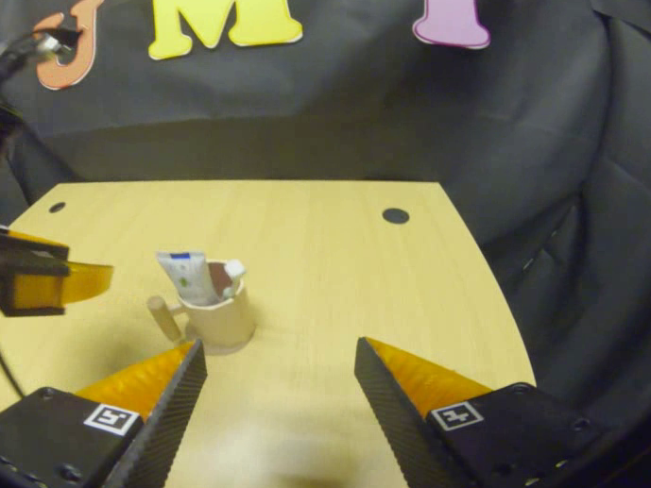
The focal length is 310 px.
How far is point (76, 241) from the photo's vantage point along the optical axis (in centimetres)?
48.0

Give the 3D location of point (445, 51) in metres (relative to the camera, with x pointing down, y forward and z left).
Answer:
(-0.406, 0.443, -0.252)

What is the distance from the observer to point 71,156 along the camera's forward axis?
0.639 meters

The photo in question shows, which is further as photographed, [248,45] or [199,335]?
[248,45]

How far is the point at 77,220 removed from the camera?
53.7cm

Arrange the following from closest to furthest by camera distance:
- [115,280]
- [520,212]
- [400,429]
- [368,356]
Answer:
[400,429]
[368,356]
[115,280]
[520,212]

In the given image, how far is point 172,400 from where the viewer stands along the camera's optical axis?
0.089 m

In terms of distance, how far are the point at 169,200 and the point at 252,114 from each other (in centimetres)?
28.5

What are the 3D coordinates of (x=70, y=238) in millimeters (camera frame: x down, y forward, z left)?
(3, 486, 542)

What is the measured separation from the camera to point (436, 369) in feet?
0.375

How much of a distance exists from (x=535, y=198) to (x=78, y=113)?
1254mm

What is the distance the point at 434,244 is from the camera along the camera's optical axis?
1.658ft

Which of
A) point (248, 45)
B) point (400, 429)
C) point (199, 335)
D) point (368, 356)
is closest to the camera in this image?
point (400, 429)

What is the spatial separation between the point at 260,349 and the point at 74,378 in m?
0.271

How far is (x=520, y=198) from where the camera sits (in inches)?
25.62

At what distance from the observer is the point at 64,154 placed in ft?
2.079

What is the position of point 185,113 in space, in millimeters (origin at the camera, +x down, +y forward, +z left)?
(-332, 576, 310)

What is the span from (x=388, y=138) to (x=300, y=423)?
23.32 inches

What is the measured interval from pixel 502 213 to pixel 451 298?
0.427 meters

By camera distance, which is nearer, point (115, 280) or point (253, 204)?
point (115, 280)

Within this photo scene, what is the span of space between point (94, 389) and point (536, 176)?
83.6cm

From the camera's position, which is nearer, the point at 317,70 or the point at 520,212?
the point at 317,70

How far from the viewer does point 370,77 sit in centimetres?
50.5
